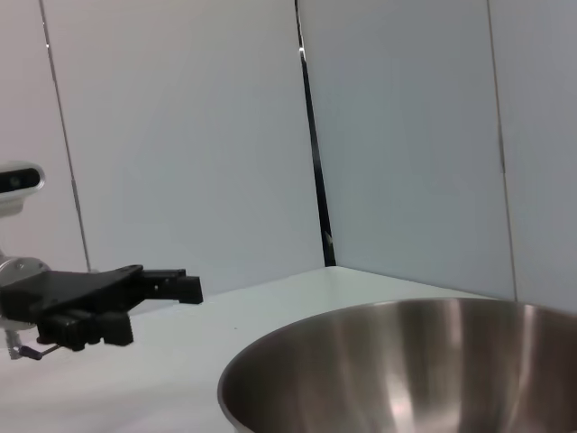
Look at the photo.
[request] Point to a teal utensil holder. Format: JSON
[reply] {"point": null}
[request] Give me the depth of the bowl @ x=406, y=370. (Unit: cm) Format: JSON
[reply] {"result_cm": 38.2}
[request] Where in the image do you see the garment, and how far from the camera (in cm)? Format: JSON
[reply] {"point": null, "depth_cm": null}
